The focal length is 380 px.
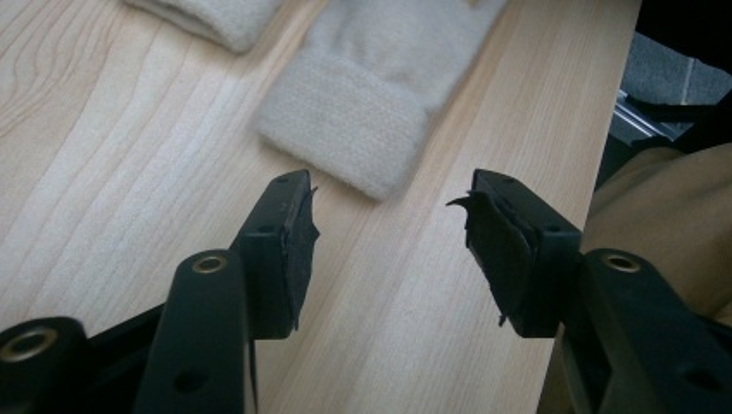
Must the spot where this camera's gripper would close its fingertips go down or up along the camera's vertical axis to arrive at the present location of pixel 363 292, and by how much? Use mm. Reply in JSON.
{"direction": "down", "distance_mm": 37}

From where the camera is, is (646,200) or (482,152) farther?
(646,200)

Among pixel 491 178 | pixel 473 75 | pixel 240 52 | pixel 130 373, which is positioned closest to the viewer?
pixel 130 373

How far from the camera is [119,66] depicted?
176 millimetres

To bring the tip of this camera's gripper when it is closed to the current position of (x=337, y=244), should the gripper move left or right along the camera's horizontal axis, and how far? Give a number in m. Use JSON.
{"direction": "left", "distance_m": 0.023}

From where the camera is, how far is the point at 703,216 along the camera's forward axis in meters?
0.225

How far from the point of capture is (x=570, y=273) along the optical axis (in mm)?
77

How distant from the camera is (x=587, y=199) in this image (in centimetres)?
21.5

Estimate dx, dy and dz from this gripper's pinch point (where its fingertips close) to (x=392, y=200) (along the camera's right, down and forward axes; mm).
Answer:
(3, -5, 75)

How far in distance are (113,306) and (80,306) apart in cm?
1.1

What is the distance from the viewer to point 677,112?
1017 mm

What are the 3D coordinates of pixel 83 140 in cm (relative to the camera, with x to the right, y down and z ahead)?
(-12.3, -2.9, 16.2)

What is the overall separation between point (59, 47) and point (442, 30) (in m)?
0.186

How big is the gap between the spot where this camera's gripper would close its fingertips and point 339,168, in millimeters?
64

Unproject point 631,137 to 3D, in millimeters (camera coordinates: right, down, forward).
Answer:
(744, -197, 1045)

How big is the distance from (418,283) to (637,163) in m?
0.239

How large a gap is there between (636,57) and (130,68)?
4.660 ft

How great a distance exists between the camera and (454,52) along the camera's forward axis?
0.203 m

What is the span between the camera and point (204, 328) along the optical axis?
6.0 centimetres

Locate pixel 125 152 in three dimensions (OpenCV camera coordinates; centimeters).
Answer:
(-10.7, -2.4, 16.5)

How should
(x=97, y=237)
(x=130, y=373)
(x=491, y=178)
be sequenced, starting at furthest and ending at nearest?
(x=97, y=237) > (x=491, y=178) > (x=130, y=373)

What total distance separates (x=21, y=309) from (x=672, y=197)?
0.345 m

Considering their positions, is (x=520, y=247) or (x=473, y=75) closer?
(x=520, y=247)

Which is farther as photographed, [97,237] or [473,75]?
[473,75]

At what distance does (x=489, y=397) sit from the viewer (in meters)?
0.169

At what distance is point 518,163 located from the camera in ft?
0.693

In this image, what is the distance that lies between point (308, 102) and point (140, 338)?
12.7 cm
